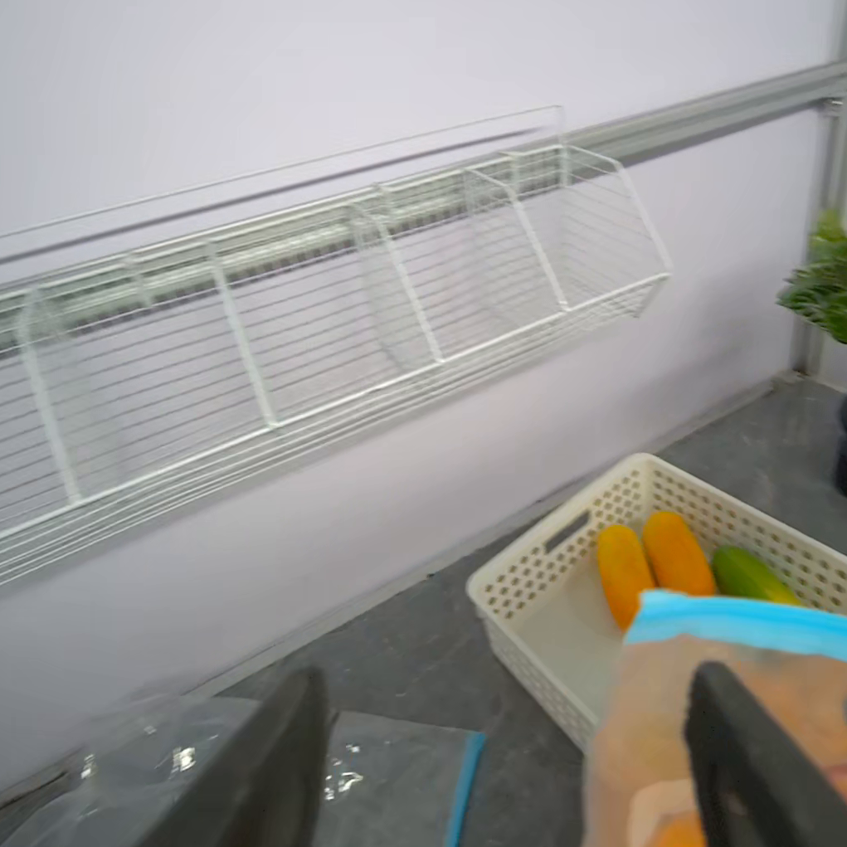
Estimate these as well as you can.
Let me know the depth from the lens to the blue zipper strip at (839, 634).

Roughly 15.4 cm.

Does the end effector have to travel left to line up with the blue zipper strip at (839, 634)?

No.

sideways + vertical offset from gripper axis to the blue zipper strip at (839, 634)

Right 9.4 cm, then down 4.0 cm.

